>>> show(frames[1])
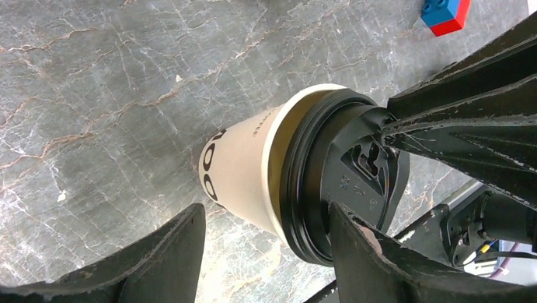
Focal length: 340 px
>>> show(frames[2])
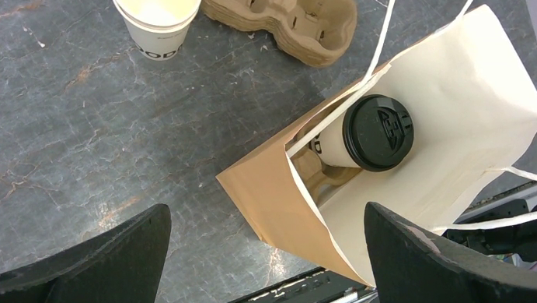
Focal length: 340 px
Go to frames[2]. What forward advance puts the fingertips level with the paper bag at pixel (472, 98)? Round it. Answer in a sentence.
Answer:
Moving straight along its axis, the tool tip reaches the level of the paper bag at pixel (472, 98) after 17 centimeters.
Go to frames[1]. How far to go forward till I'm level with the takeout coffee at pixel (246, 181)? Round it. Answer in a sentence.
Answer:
For the fingertips to be even with the takeout coffee at pixel (246, 181), the arm must advance 2 centimeters.
